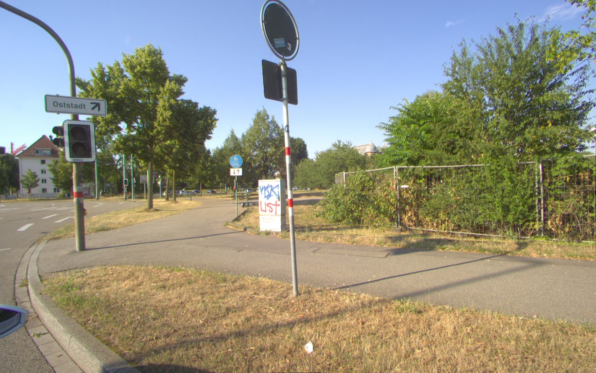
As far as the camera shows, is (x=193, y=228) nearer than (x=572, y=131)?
No

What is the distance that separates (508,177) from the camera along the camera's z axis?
7352mm

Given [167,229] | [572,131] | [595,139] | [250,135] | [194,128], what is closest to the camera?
[595,139]

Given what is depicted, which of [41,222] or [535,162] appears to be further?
[41,222]

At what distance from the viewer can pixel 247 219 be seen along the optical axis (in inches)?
512

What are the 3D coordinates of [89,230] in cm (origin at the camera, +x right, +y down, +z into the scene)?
(-759, 133, 1106)

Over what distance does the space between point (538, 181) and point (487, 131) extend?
1.77m

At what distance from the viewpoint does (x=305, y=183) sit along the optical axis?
79.5 meters

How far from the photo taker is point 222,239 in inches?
333

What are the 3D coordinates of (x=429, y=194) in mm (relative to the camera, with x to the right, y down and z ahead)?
(4083, 75, 9461)

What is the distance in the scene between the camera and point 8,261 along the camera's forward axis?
6.84 m

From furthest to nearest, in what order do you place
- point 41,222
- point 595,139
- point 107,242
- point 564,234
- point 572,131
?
point 41,222 > point 107,242 > point 572,131 > point 564,234 > point 595,139

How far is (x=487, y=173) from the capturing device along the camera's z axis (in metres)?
8.00

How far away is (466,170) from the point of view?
8262 mm

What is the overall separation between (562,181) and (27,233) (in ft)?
55.8

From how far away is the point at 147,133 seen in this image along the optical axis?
63.6 ft

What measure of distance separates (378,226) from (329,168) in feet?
172

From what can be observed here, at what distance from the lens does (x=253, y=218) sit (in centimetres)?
1334

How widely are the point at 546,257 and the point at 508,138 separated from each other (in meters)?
3.15

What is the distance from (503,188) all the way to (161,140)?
18446 mm

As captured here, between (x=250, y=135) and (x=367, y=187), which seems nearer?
(x=367, y=187)

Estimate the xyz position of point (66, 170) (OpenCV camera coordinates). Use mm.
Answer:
(-40106, -3670, 52635)

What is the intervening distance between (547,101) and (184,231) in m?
10.6
